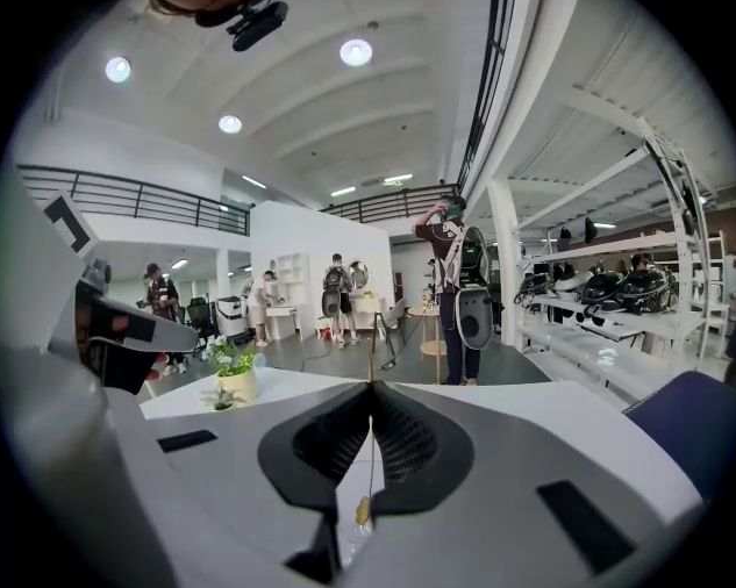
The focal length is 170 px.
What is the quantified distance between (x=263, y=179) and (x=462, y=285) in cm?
806.9

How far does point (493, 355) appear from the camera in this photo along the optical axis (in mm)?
2179

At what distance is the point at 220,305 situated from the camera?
3.578 m

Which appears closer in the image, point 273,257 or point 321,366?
point 321,366

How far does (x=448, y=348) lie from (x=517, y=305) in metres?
1.631

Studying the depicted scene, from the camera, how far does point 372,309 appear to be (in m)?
3.660

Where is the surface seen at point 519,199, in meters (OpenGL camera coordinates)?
(3.509, 2.218, -3.027)

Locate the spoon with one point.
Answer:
(363, 509)

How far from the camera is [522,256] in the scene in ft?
6.542

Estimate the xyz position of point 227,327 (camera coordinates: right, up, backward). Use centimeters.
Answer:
(-349.6, -82.2, -368.4)

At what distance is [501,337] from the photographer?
7.938 feet

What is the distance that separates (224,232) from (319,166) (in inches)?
200.76

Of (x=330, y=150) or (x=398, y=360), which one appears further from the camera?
(x=330, y=150)

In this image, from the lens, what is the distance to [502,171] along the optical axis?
1.885m

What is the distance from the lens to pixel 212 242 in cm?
395.9

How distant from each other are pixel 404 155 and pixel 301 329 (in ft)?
25.782

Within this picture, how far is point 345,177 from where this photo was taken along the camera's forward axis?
776.8 cm

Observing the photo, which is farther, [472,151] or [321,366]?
[472,151]
